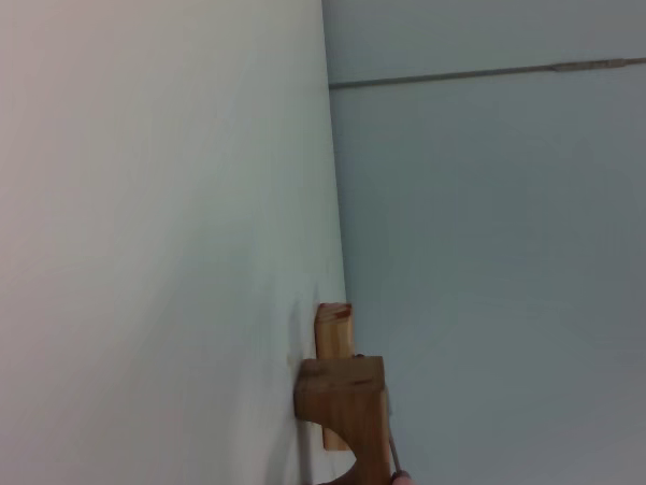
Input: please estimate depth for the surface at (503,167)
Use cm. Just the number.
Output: 48.9
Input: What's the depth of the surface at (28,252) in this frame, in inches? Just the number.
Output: 2.4
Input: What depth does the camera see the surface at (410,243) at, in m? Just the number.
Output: 0.516
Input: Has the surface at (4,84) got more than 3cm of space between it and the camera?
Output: yes
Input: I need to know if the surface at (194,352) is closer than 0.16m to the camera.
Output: yes
